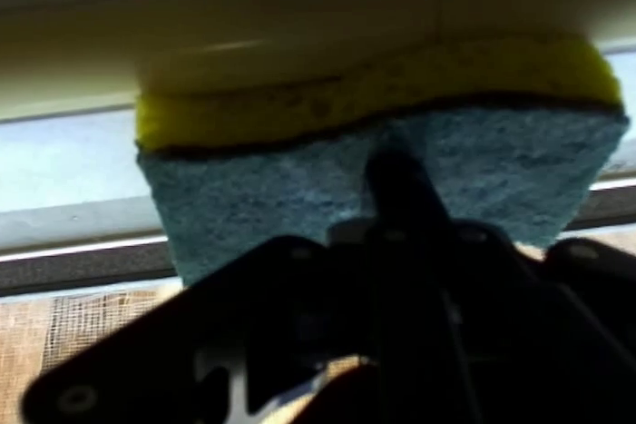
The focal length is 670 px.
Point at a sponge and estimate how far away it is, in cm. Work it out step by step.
Pixel: (501, 106)
Edges: (148, 179), (625, 130)
Span in the image = √((625 − 148)² + (179 − 130)²) = 480 px
Actual span ≈ 11.3 cm
Distance = focal length × actual span ÷ span in the image = 670 × 11.3 ÷ 480 = 15.8 cm
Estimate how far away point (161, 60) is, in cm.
16.0
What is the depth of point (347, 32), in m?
0.160
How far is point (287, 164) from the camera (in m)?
0.161
